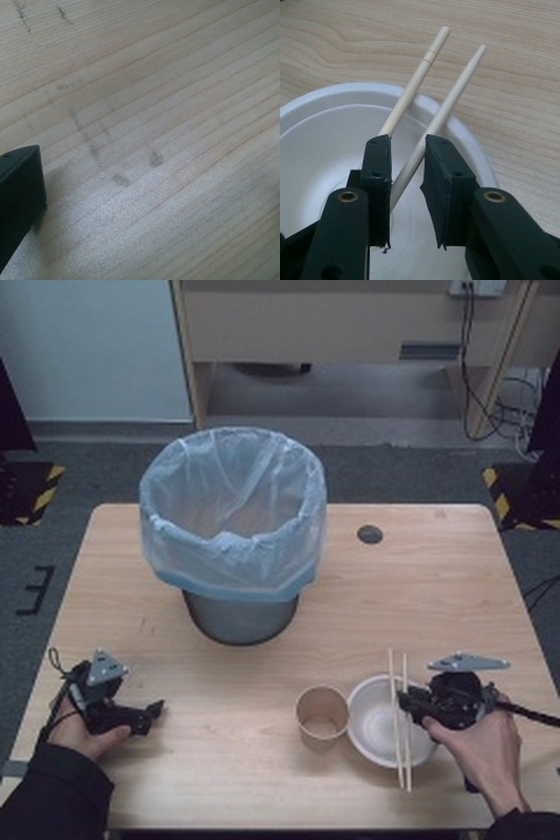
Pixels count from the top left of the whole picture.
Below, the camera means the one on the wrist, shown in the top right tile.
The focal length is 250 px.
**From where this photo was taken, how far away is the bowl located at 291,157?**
13.7 centimeters

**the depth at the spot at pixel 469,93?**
18.1 centimeters

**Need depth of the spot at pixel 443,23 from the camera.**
20.9 centimeters

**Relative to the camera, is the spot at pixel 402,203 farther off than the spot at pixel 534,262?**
yep

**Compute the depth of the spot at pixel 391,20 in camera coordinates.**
21.5 centimeters

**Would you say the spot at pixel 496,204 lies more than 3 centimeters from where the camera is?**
yep

